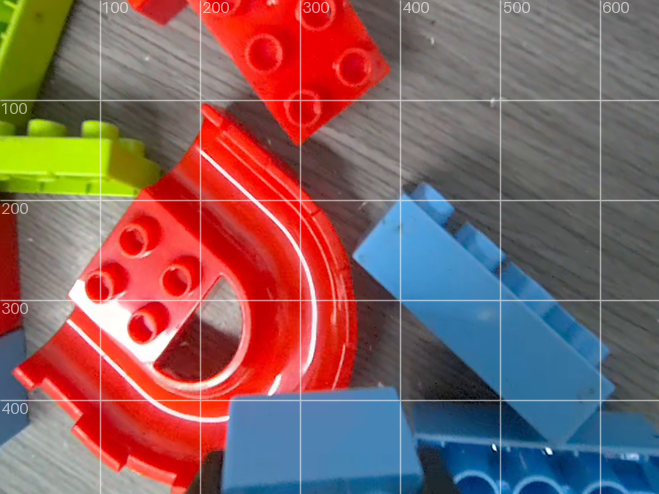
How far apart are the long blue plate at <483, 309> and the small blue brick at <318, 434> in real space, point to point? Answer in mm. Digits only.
54
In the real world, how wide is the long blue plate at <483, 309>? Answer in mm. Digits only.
25
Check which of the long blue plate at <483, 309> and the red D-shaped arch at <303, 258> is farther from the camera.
red D-shaped arch
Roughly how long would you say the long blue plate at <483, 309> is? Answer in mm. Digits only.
64
